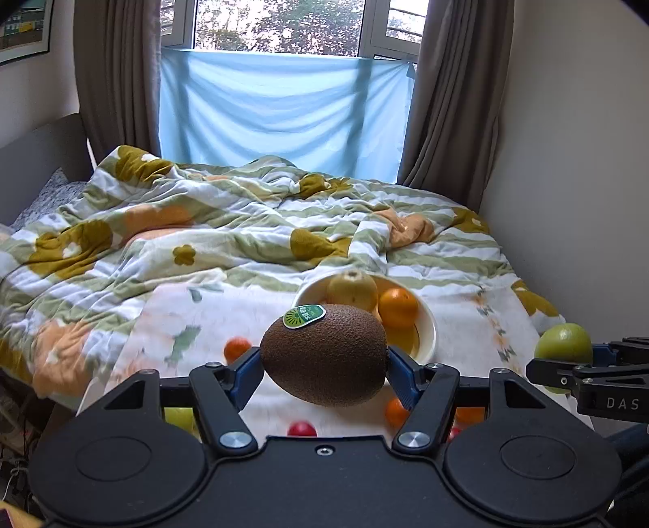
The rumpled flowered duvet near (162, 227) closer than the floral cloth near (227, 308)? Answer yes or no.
No.
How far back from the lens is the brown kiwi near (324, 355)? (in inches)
Approximately 4.8 in.
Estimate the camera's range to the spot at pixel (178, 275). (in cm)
Its depth is about 72.5 cm.
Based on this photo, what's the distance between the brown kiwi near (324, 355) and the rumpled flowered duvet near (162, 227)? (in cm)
I get 90.7 cm.
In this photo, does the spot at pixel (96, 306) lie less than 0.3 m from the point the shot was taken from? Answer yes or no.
No.
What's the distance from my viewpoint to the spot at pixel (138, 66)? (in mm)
921 mm.
